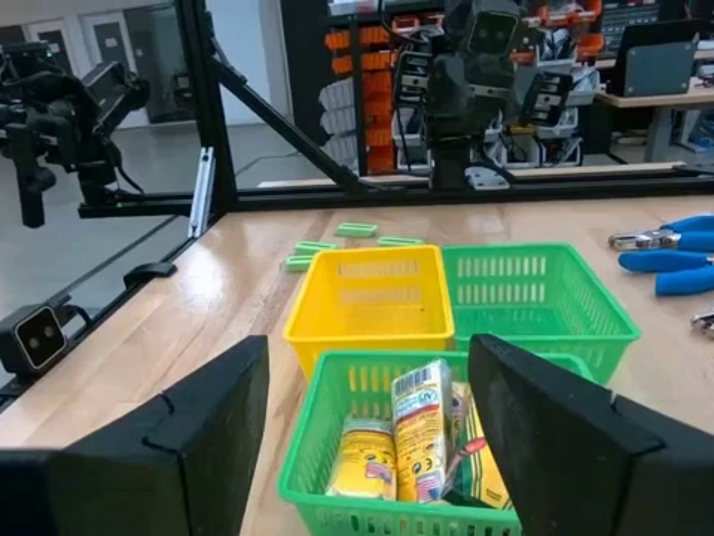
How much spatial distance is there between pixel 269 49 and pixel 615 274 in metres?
3.707

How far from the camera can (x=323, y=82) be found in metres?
2.538

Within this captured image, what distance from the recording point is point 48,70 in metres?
0.646

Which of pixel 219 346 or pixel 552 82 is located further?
pixel 552 82

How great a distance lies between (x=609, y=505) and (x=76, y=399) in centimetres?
39.9

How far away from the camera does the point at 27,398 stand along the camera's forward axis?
0.368 metres

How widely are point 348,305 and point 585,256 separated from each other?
0.269m

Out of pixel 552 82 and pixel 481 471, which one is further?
pixel 552 82

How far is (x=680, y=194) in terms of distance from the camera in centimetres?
69.3

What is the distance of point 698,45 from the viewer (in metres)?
2.053

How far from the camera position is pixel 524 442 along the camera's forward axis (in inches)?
3.32

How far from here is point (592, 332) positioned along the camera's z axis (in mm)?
357

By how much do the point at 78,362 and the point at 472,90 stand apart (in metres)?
0.477

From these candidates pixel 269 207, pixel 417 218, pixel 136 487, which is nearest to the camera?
pixel 136 487

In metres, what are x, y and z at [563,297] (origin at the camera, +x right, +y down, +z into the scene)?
(0.172, 0.025, 0.421)

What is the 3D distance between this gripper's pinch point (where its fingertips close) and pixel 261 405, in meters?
0.027

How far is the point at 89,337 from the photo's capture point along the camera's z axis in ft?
1.477

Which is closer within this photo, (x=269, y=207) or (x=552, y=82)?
(x=552, y=82)

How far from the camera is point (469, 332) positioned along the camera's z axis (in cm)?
41.7

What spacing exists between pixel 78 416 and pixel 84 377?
54 millimetres

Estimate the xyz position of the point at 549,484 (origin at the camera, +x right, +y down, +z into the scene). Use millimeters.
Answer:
(30, 34, 77)

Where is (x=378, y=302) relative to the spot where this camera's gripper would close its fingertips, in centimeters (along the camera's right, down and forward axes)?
(1.8, 1.3, 34.7)

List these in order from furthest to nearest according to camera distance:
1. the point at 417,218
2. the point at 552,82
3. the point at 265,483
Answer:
1. the point at 417,218
2. the point at 552,82
3. the point at 265,483

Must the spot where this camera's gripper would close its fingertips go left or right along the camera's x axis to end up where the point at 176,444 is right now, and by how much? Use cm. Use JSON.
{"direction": "left", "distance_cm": 2.4}

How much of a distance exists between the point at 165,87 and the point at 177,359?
431.7 cm

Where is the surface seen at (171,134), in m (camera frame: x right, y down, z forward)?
(-1.634, -1.173, 4.137)

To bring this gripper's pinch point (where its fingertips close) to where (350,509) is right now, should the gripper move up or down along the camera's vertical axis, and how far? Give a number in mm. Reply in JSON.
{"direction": "down", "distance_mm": 85}
